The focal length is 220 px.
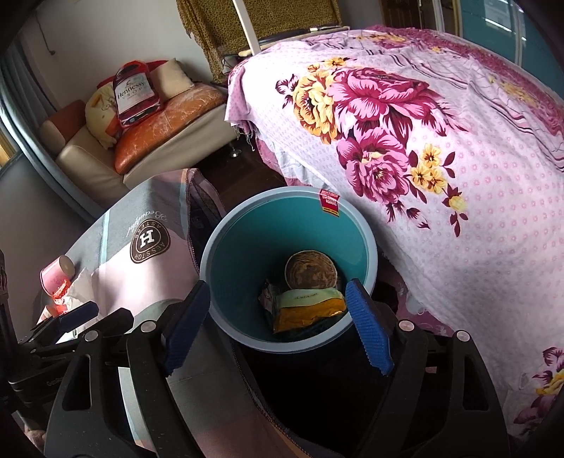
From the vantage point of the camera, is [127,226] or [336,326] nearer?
[336,326]

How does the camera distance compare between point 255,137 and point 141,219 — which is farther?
point 255,137

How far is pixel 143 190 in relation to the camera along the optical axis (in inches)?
14.26

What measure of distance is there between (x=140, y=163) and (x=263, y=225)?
33.30 inches

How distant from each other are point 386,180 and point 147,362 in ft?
0.94

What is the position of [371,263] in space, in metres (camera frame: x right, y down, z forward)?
(0.108, 0.042, 0.232)

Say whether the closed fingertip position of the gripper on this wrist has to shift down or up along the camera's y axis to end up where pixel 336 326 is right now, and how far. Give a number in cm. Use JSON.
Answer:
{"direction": "down", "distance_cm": 6.8}

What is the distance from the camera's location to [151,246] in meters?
0.27

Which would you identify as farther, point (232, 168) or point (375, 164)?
point (232, 168)

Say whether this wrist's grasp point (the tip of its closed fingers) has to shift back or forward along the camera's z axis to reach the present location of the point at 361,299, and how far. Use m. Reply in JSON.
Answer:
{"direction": "back", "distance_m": 0.036}

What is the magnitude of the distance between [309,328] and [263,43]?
1472 mm

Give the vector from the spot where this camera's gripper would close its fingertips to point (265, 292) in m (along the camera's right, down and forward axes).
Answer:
(-0.027, 0.098, 0.298)

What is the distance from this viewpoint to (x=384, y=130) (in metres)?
0.21

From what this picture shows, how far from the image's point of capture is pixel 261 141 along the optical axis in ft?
2.02

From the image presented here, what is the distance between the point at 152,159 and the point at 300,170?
772 millimetres

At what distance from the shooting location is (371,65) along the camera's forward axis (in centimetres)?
25.7

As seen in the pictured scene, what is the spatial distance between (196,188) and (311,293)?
352 millimetres

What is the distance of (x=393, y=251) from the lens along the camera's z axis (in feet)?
0.97

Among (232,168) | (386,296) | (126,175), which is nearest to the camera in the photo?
(386,296)

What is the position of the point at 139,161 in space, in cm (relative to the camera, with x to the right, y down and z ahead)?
(-66.3, -31.3, 84.5)

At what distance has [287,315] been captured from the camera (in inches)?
14.08

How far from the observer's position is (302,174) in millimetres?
497

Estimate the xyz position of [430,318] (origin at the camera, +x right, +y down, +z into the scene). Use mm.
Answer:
(292, 175, 313)

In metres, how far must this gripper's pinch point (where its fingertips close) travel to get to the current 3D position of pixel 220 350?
0.16

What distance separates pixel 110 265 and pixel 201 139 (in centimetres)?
84.4

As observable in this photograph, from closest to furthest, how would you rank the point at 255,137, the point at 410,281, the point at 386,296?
the point at 410,281
the point at 386,296
the point at 255,137

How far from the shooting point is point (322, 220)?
0.35m
